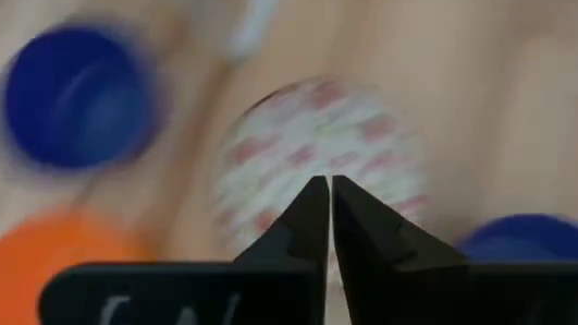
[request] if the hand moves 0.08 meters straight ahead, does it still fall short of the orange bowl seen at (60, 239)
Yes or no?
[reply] Yes
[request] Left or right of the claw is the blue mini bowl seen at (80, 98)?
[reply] left
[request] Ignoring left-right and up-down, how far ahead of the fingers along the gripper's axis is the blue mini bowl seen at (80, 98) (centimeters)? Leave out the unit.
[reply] 19.0
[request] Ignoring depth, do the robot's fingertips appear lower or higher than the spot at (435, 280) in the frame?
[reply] Higher
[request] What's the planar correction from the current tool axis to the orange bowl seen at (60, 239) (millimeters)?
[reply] left: 189, then down: 108
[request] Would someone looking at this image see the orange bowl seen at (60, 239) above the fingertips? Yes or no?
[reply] No
